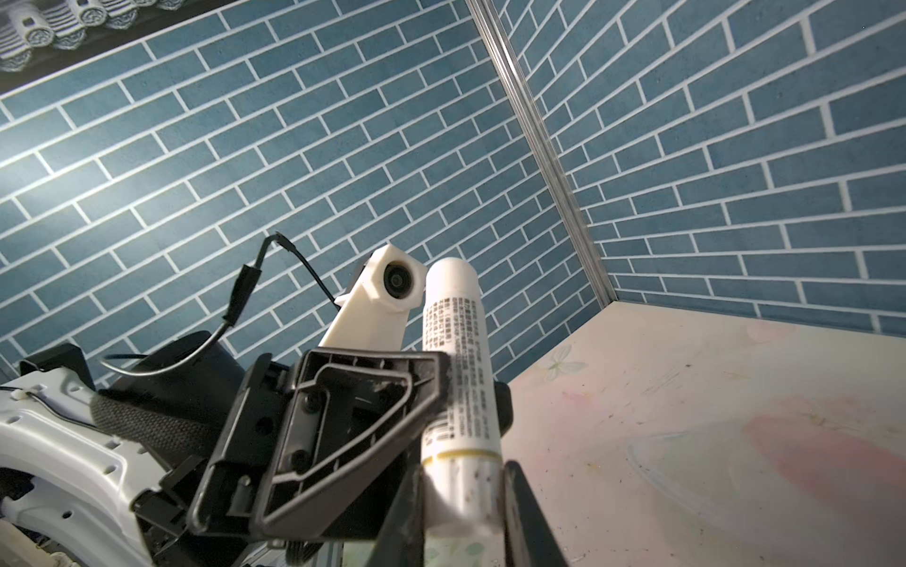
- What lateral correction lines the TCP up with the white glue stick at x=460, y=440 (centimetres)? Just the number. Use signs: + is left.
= -0.1
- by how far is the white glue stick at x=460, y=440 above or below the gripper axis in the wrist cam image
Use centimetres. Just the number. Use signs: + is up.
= 1.2
